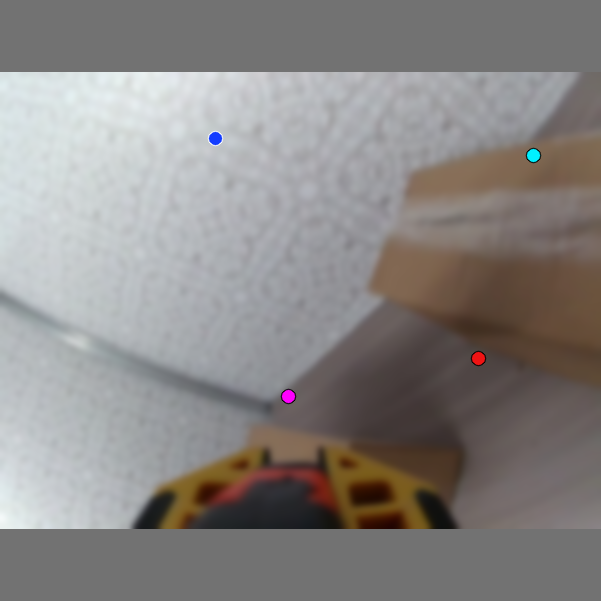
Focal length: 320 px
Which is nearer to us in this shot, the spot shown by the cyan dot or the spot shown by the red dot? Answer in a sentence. Between the spot shown by the cyan dot and the spot shown by the red dot, the one that comes first in depth is the spot shown by the cyan dot.
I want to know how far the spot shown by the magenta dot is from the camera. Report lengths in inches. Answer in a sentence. In camera coordinates, the spot shown by the magenta dot has a depth of 29.2 inches.
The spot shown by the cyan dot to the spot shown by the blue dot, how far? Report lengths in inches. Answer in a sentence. The spot shown by the cyan dot and the spot shown by the blue dot sit about 14.9 inches from each other.
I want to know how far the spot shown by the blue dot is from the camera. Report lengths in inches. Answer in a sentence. Seen from the camera, the spot shown by the blue dot lies at a depth of 14.9 inches.
